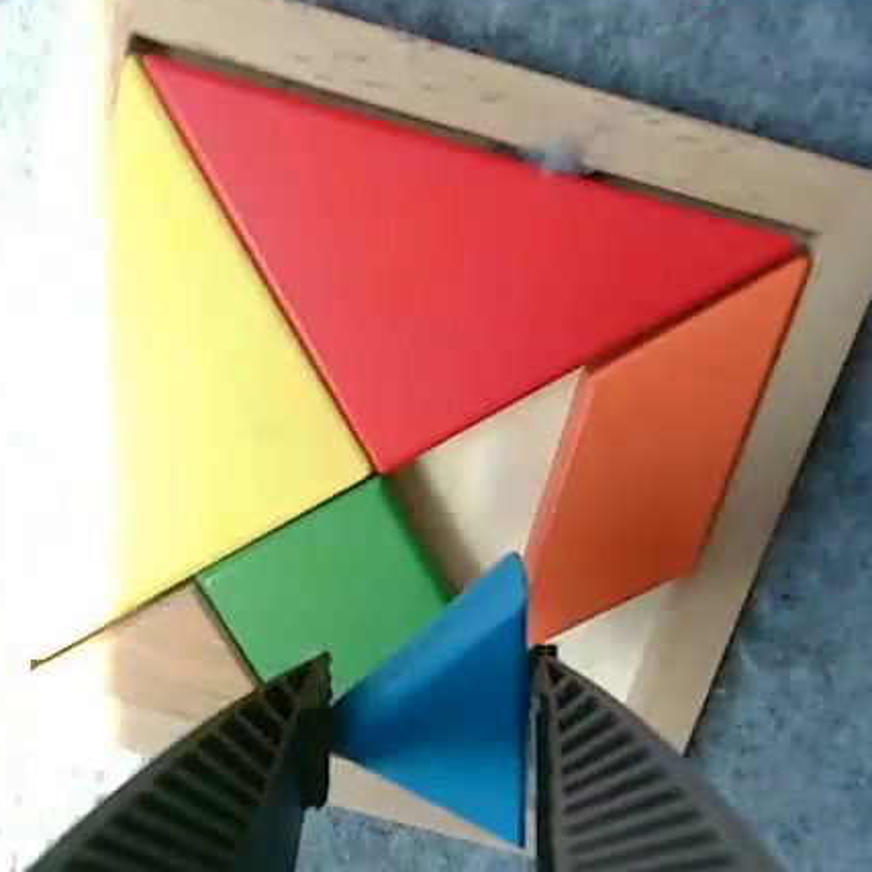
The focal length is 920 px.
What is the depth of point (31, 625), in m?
0.170
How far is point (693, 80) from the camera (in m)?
0.130
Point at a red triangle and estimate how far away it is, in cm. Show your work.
Position in the image: (446, 276)
Endpoints: (380, 467), (472, 147)
Apparent size = sqrt((472 - 380)^2 + (467 - 147)^2) = 333 px
True size: about 4.9 cm
Depth = focal length * true size / apparent size = 920 * 4.9 / 333 = 13.5 cm
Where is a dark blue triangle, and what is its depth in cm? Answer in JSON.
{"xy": [431, 723], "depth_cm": 11.5}
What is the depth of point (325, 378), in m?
0.141
